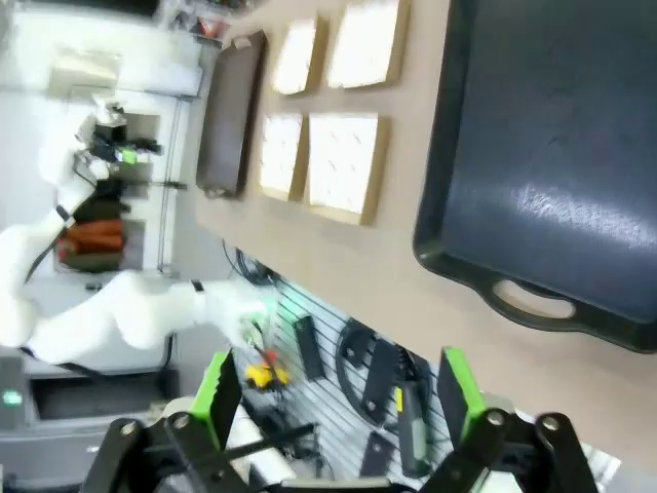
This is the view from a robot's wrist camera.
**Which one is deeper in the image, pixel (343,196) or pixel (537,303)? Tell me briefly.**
Checking pixel (537,303) against pixel (343,196), the farther from the camera turns out to be pixel (343,196).

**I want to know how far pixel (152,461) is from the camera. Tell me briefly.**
Along the camera's viewing axis, pixel (152,461) is 9.9 cm out.

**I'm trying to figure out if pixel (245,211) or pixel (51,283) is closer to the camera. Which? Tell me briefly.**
Of pixel (245,211) and pixel (51,283), the one in front from the camera's view is pixel (245,211).

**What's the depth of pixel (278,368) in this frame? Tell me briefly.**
Pixel (278,368) appears at a camera distance of 93.8 cm.

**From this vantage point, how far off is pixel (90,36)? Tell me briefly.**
The distance from the camera to pixel (90,36) is 282.0 cm.

